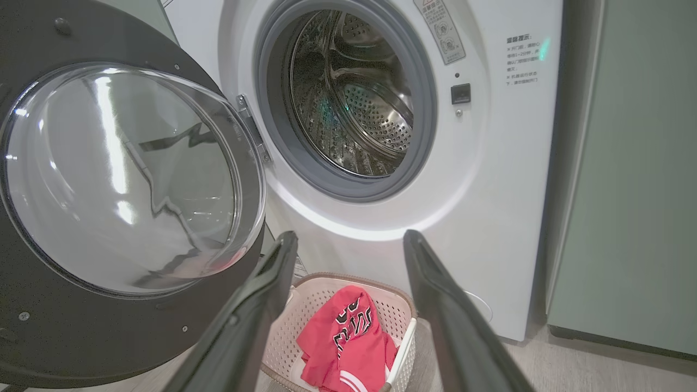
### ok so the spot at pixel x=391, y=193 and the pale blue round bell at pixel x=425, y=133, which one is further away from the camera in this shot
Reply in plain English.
No pale blue round bell in view, so I can't say.

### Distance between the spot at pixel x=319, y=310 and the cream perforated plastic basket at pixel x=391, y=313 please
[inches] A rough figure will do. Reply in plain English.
The distance of the spot at pixel x=319, y=310 from the cream perforated plastic basket at pixel x=391, y=313 is about 6 in.

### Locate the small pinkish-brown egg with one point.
I can't spot any small pinkish-brown egg.

